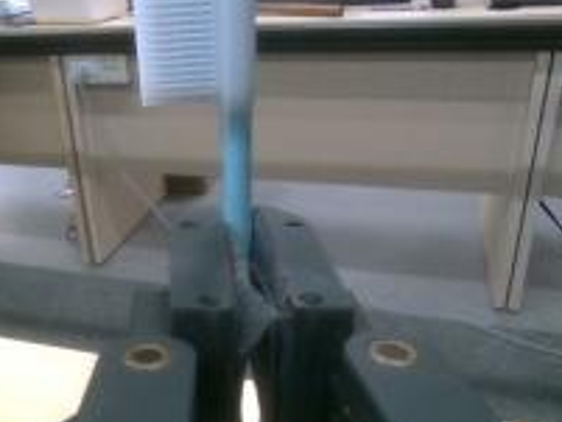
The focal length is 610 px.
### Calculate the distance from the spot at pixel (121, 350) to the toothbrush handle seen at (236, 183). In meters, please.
0.04 meters

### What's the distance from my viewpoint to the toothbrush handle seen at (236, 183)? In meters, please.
0.10 meters

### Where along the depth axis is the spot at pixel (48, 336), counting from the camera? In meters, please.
1.53 meters

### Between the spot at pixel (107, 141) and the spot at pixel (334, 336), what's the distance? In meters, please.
1.69 meters

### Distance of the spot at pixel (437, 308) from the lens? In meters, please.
1.70 meters

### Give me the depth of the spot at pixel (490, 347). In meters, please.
1.56 meters

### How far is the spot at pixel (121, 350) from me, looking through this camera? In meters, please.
0.07 meters

